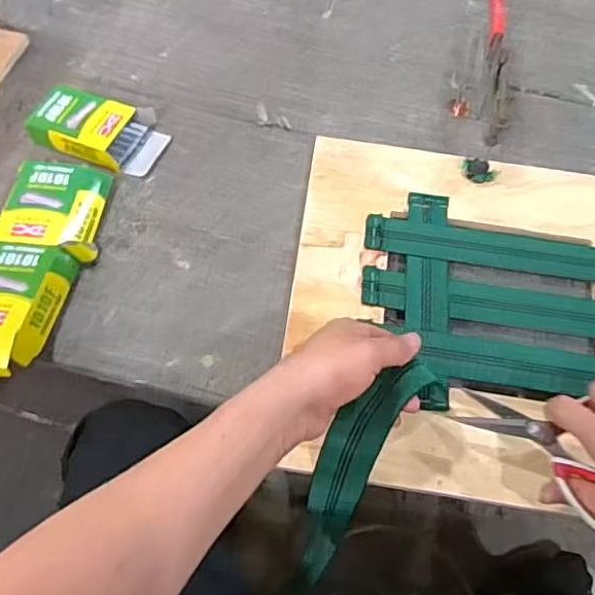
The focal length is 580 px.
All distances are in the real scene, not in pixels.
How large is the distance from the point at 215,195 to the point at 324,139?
0.508 feet

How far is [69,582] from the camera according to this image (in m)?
0.317

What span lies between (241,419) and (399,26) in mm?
680

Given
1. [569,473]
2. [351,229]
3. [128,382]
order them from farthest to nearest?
[351,229], [128,382], [569,473]

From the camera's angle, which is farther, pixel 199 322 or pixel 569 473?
pixel 199 322

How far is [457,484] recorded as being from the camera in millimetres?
541

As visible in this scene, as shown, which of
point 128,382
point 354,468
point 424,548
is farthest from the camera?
point 424,548

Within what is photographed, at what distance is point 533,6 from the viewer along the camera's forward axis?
0.873m

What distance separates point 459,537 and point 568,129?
0.682m

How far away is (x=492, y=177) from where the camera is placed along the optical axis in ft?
2.256

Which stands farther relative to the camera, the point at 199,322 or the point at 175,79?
the point at 175,79

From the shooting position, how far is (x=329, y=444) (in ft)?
1.741

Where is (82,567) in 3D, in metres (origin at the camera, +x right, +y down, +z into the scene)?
(-0.112, 0.140, 0.325)

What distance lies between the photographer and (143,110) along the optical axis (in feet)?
2.441

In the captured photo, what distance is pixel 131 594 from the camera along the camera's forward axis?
1.116 ft

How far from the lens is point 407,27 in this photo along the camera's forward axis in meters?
0.842

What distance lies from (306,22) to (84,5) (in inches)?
12.99

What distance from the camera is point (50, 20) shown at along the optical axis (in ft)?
2.759

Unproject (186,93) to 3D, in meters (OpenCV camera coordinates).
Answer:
(-0.147, -0.274, 0.768)

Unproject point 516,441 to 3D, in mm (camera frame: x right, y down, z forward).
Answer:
(210, 136, 561)

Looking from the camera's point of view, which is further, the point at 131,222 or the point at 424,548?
the point at 424,548

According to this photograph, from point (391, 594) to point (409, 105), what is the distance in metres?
0.816

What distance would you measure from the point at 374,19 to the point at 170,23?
0.303 meters
